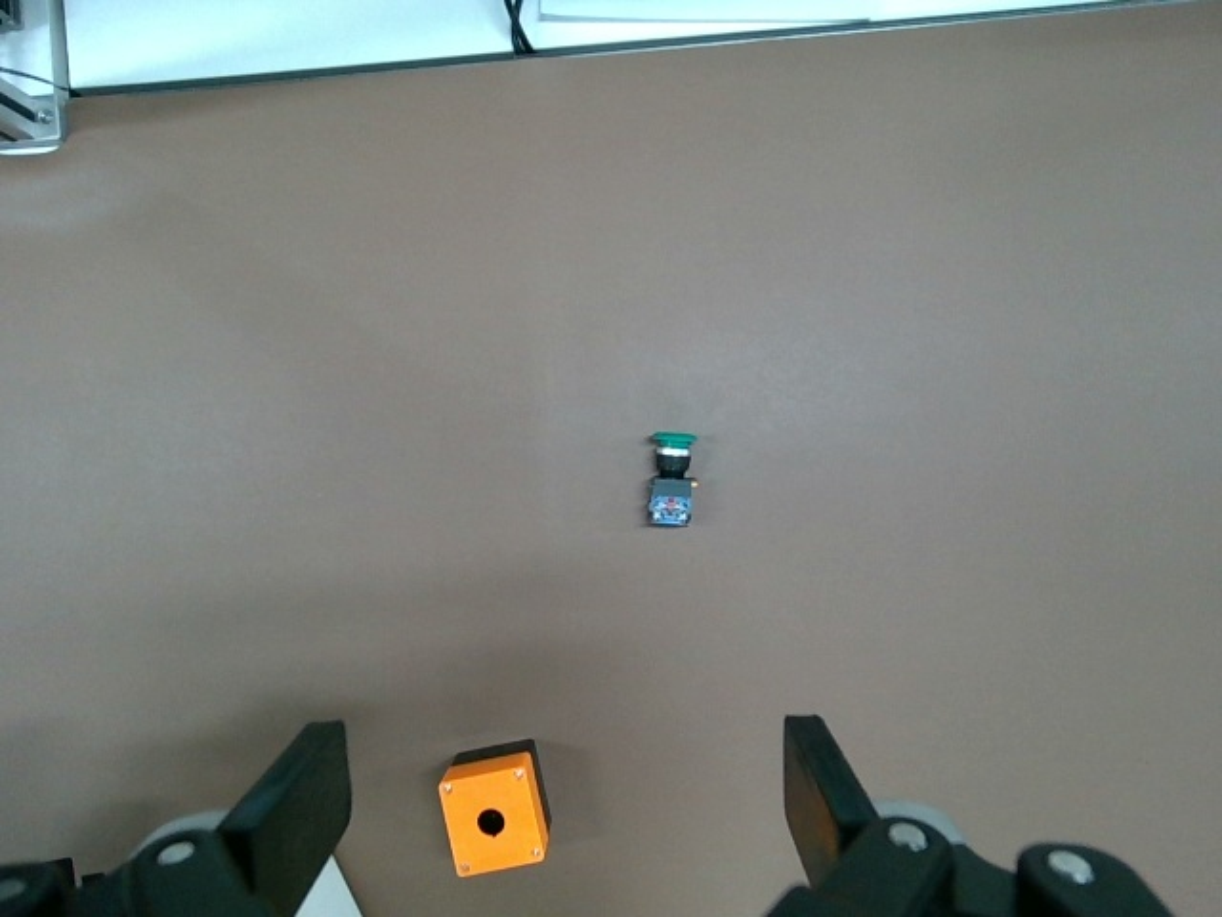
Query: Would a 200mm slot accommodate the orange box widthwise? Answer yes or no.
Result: yes
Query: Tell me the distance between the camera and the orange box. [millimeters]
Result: I'd estimate 592mm.
